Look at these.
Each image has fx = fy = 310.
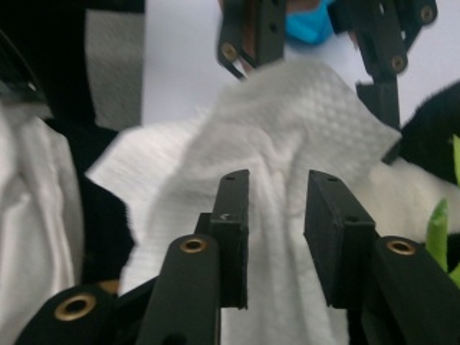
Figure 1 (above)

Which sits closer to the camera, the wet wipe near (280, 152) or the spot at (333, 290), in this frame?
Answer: the spot at (333, 290)
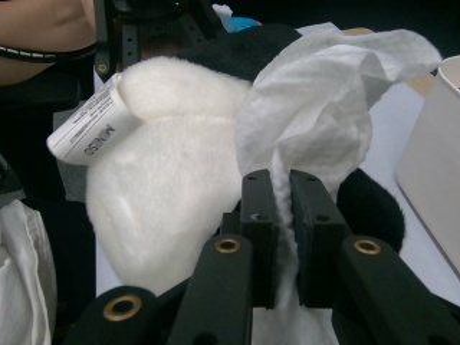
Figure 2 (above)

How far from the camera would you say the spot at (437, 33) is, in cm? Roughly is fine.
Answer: approx. 138cm
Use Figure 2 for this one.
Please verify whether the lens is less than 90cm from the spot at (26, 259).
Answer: yes
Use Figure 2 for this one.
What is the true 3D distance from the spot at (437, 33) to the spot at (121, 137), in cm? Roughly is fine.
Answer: approx. 172cm
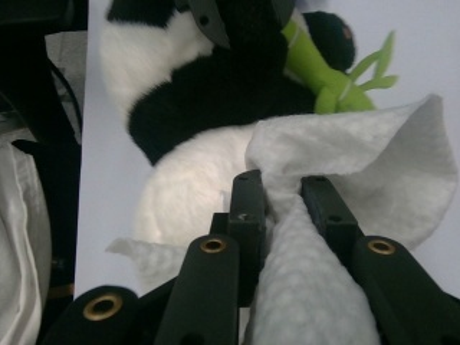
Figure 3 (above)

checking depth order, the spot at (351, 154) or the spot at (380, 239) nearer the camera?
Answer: the spot at (380, 239)
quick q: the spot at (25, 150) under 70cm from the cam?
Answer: yes
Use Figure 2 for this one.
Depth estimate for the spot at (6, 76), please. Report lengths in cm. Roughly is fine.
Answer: approx. 41cm
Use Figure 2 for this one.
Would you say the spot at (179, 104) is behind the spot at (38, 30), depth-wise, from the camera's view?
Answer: no
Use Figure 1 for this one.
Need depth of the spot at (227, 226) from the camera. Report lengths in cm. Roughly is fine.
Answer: approx. 7cm
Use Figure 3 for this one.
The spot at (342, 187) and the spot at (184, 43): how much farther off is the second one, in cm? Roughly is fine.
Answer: approx. 4cm
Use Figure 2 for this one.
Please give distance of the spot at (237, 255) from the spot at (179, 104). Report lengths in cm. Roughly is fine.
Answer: approx. 8cm
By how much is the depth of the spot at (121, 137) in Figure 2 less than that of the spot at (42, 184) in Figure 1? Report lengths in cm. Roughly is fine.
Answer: 15cm
